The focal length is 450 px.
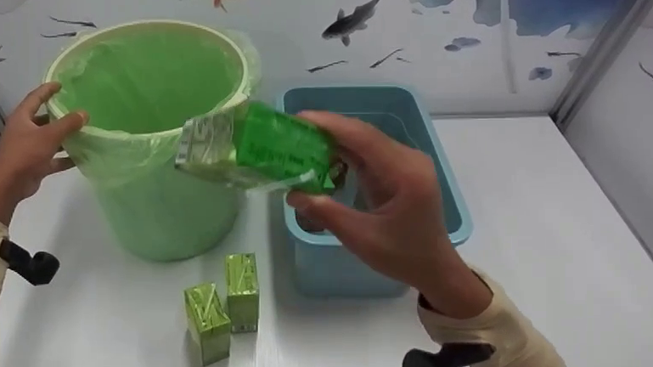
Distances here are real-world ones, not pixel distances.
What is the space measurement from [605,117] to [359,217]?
0.888 meters

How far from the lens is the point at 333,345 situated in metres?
0.640

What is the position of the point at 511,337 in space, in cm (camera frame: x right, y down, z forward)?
(13.9, 11.9, 37.2)

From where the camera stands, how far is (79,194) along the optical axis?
758mm

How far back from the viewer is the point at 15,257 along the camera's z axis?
37.1cm

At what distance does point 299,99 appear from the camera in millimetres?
730

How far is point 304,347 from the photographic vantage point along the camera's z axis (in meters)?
0.631

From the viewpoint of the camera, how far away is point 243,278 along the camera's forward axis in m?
0.563

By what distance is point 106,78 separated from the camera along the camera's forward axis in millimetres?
663

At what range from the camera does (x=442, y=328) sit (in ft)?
1.229

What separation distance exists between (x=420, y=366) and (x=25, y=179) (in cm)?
40.9

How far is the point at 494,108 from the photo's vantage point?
1.081 m

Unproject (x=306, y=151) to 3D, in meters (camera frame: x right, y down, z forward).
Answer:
(-0.013, -0.019, 0.276)

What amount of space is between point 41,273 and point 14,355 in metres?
0.270

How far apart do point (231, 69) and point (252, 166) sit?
411mm

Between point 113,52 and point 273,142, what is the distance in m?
0.499

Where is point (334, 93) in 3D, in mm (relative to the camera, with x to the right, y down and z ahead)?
(9, -142, 741)
